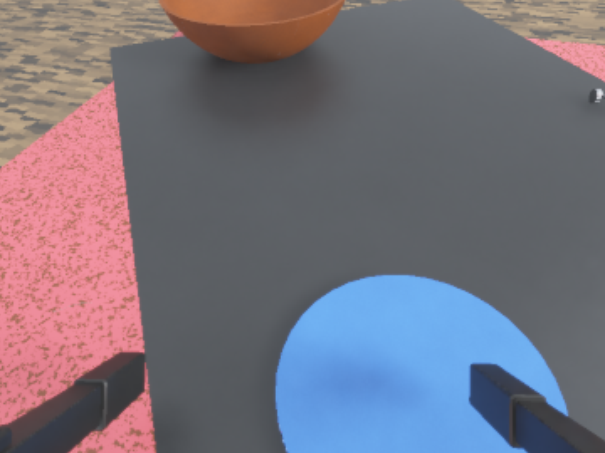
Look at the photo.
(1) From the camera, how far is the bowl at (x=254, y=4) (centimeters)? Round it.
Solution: 40 centimeters.
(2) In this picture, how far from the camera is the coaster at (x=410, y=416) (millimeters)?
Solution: 147 millimeters.
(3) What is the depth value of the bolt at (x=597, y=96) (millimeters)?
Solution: 289 millimeters.
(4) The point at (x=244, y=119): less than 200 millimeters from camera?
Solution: No.
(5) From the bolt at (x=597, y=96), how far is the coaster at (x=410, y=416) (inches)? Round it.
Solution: 10 inches.
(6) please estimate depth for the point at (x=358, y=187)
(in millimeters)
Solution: 238 millimeters.
